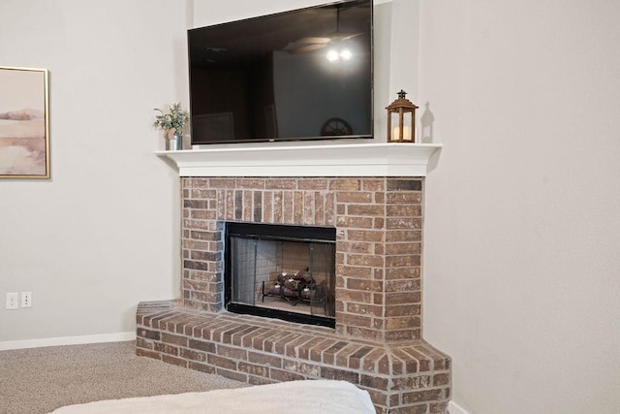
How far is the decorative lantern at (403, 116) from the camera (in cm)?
268.8
